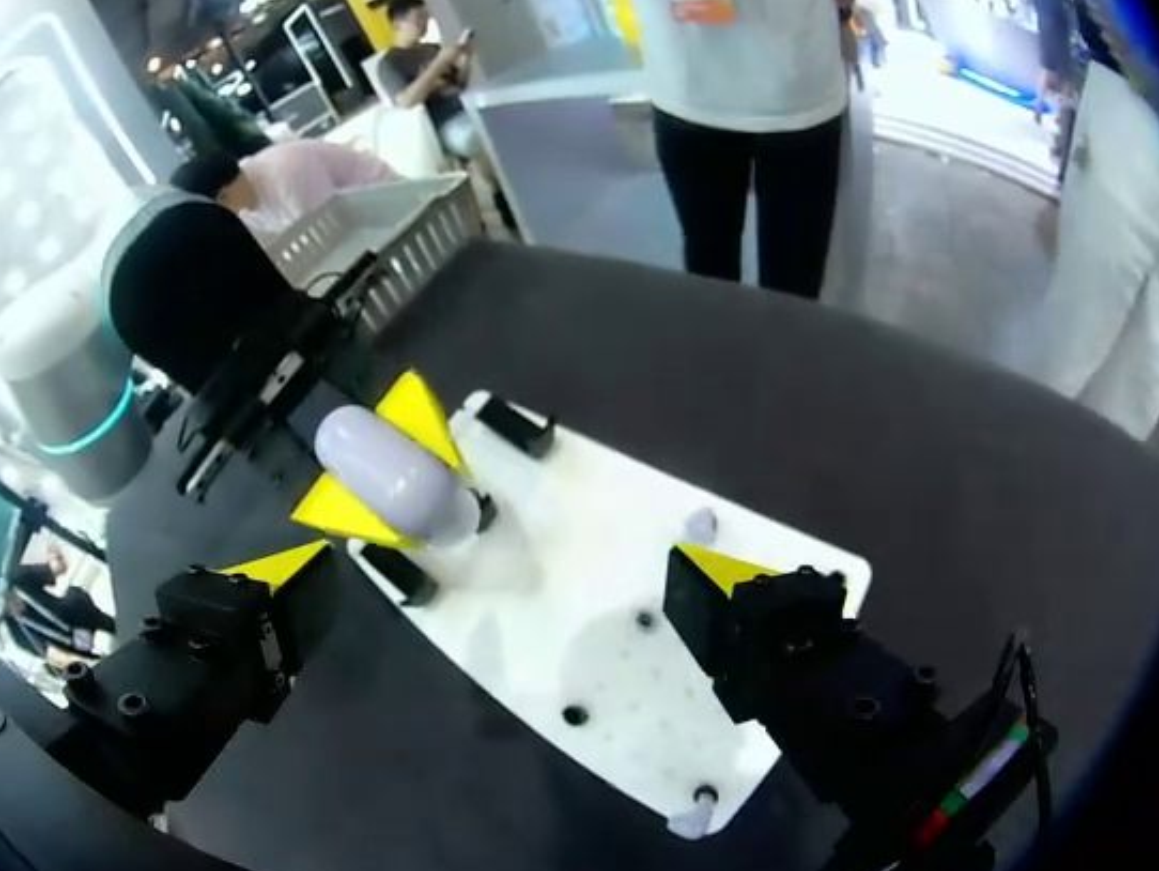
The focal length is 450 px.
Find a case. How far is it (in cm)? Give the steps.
Pixel: (398, 474)
Endpoints: (372, 511), (420, 447)
Apparent size = sqrt((420 - 372)^2 + (511 - 447)^2) = 80 px
Physical size ≈ 2.2 cm
Distance from the camera = focal length * physical size / apparent size = 450 * 2.2 / 80 = 12.4 cm
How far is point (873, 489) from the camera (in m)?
0.197
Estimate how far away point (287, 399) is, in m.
0.173
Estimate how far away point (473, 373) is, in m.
0.374
